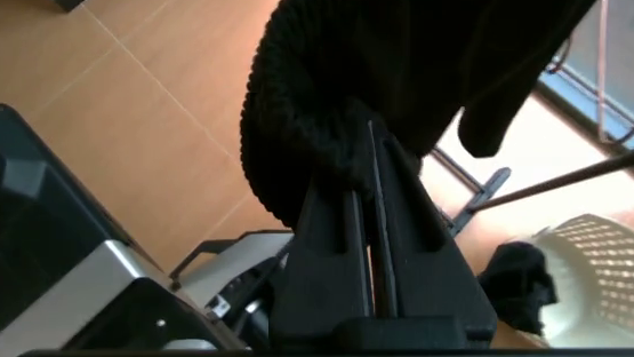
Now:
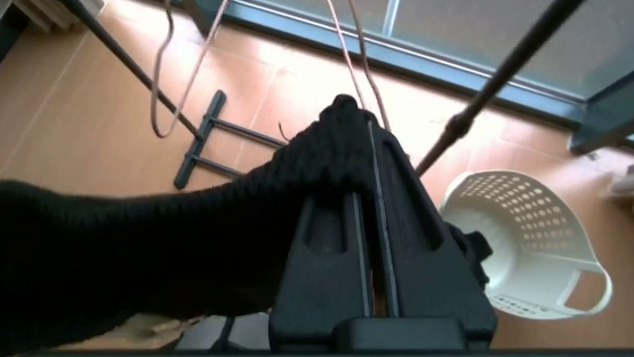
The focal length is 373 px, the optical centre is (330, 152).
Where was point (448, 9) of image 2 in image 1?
[632, 38]
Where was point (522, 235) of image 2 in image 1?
[600, 299]
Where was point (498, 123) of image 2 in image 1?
[619, 178]
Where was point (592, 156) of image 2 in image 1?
out of view
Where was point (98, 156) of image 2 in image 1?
[219, 51]
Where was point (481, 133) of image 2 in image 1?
[596, 181]
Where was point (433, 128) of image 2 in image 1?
[547, 155]
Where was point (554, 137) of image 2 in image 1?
out of view
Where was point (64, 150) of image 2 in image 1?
[192, 34]
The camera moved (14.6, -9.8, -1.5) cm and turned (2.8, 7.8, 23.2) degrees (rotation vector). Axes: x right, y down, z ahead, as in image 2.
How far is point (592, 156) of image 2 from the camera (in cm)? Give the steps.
In image 1: out of view, so can't triangulate
Estimated depth ~ 136.2 cm
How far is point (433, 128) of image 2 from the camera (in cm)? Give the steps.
In image 1: (547, 155)
Lens distortion: small
With the camera's turn undone = (547, 155) rotated by (-2.8, -7.8, -23.2) degrees = (473, 102)
Shift in x = 473 - 433 = 40 px
Pixels from centre = 473 - 330 = 143 px
Depth = (focal length * move right - pixels from centre * move ahead) / shift = (373 * 14.6 - 143 * (-1.5)) / 40 = (5445.8 - (-214.5)) / 40 = 5660.3 / 40 = 141.5 cm
